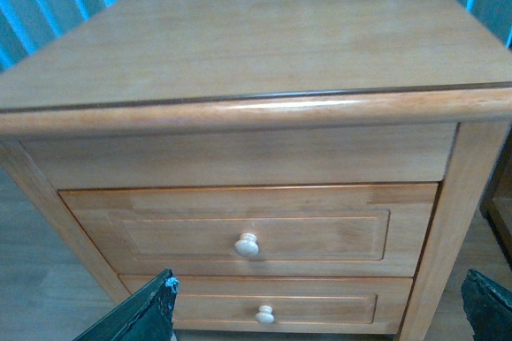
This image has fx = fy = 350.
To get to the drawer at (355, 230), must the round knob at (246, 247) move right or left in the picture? right
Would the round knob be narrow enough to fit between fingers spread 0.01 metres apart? No
